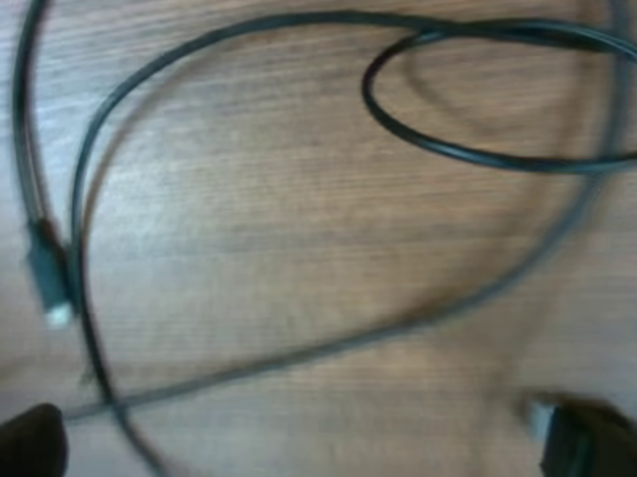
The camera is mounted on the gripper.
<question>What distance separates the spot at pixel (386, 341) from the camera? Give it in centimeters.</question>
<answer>Maybe 18.3 centimeters.</answer>
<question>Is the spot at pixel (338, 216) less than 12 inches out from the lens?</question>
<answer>yes</answer>
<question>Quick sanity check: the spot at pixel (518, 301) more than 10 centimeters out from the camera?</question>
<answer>yes</answer>
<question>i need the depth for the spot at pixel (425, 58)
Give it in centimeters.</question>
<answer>Somewhere near 16.5 centimeters.</answer>
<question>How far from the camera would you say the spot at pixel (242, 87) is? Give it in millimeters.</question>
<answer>Approximately 177 millimeters.</answer>
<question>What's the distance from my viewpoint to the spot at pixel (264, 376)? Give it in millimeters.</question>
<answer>Roughly 193 millimeters.</answer>
